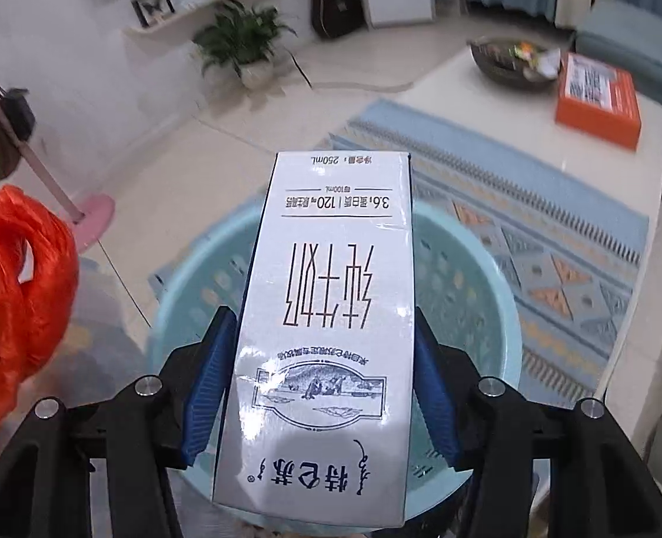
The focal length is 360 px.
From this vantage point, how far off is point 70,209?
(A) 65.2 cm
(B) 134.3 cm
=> (B)
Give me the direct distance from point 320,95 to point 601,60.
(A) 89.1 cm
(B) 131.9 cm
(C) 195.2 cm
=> (B)
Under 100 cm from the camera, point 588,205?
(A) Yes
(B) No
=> (A)
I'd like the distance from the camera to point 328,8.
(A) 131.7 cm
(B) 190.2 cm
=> (B)
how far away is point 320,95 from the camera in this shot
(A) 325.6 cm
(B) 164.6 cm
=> (B)
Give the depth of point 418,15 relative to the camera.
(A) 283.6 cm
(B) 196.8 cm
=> (B)
